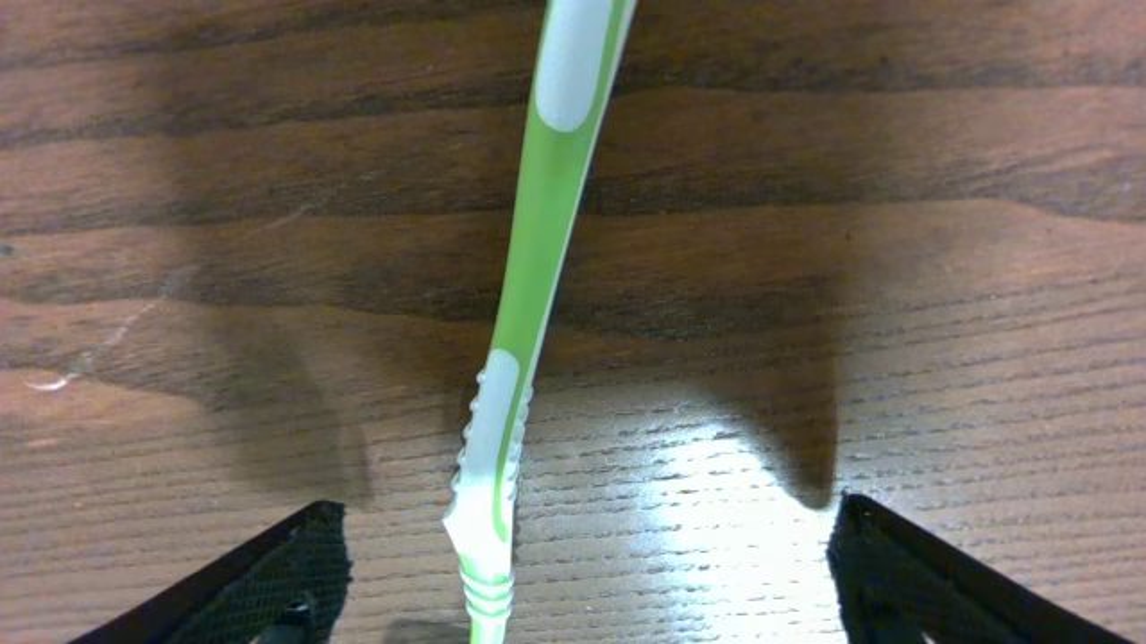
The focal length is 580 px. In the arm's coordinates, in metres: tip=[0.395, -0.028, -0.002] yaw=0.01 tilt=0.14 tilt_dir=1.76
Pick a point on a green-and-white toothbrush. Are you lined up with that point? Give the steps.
Green-and-white toothbrush: at (487, 516)
Going straight down, the gripper lands at: (573, 501)
Offset right in the image: about -0.013 m
Offset up in the image: about 0.004 m
Image right, in the arm's axes = (cos(yaw), sin(yaw)) = (cos(0.01), sin(0.01)) = (1.000, 0.010)
Image up, in the arm's axes = (-sin(yaw), cos(yaw)) = (-0.010, 1.000)
Move = offset right * image right + offset up * image up = -0.013 * (1.000, 0.010) + 0.004 * (-0.010, 1.000) = (-0.013, 0.004) m
New position = tip + move = (0.395, -0.028) + (-0.013, 0.004) = (0.382, -0.024) m
Distance to move = sqrt((-0.013)^2 + 0.004^2) = 0.014 m
Lined up (within 0.02 m)? 0.014 < 0.02, so yes
